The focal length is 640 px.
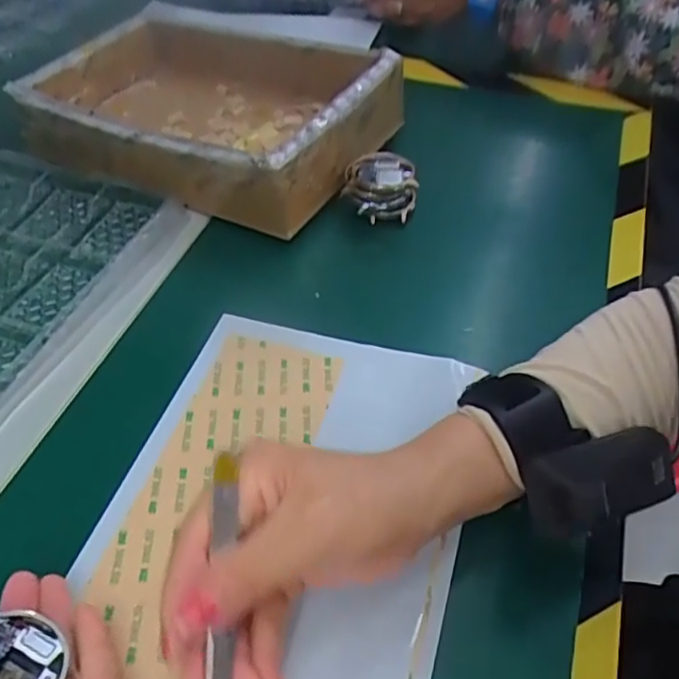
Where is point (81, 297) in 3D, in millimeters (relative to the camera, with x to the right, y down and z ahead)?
(-167, -27, 411)

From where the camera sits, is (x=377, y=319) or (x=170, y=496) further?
(x=377, y=319)

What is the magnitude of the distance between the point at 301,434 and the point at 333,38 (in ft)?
1.626

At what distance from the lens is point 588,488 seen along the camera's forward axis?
0.241 m

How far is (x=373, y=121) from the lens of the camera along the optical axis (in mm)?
493

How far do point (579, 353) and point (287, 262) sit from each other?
0.245 meters

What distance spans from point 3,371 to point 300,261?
218 mm

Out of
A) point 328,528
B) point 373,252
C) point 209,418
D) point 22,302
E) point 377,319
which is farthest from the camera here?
point 377,319

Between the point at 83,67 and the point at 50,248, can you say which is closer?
the point at 50,248

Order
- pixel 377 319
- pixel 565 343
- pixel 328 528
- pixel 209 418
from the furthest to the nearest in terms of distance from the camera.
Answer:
pixel 377 319
pixel 209 418
pixel 565 343
pixel 328 528

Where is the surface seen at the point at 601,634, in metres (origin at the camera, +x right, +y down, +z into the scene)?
(0.116, 0.130, 0.279)

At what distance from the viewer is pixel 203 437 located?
34.4cm

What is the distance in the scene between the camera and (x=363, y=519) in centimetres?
23.9

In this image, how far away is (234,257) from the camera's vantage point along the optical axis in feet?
1.595

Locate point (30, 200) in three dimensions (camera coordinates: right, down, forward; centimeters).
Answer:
(-23.2, -10.4, 47.7)

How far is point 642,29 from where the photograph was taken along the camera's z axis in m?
0.568

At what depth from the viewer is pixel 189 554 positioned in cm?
22.7

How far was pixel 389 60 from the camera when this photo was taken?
483mm

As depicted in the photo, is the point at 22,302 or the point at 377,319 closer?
the point at 22,302

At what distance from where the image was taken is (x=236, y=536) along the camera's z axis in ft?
0.763

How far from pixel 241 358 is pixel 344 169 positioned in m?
0.176

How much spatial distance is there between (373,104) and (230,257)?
157mm

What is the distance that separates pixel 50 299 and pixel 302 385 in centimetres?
18.1
